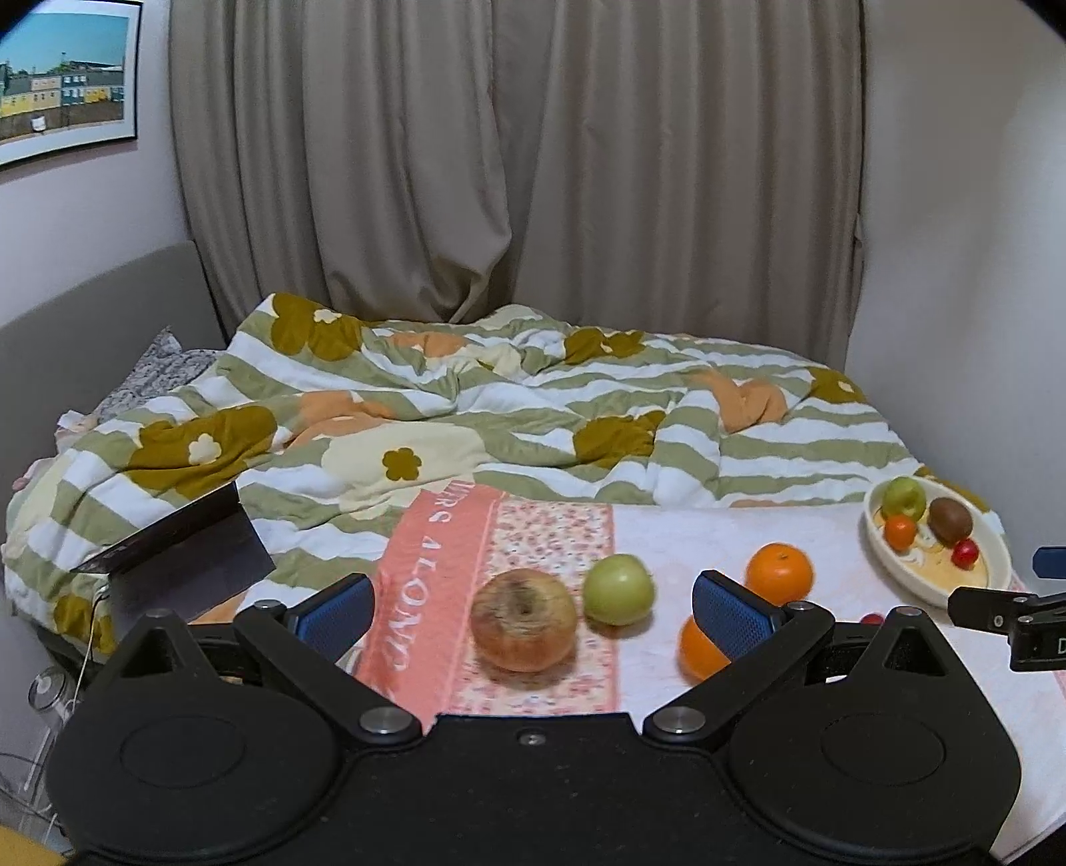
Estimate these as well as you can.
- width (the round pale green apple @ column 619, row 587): 5cm
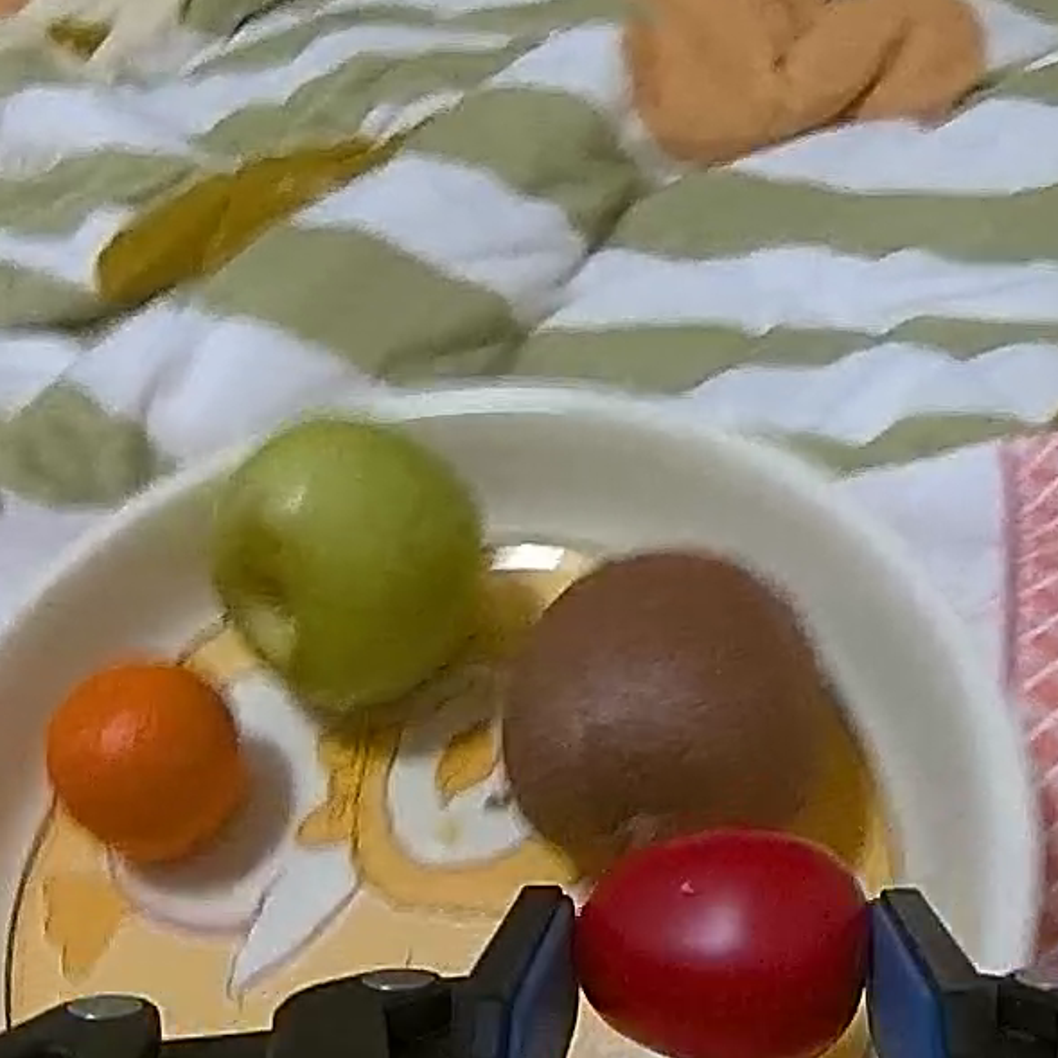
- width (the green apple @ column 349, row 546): 5cm
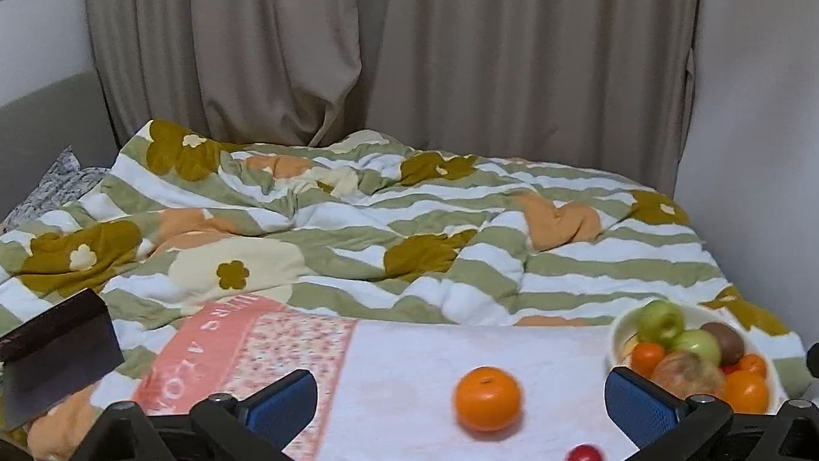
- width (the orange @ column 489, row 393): 5cm
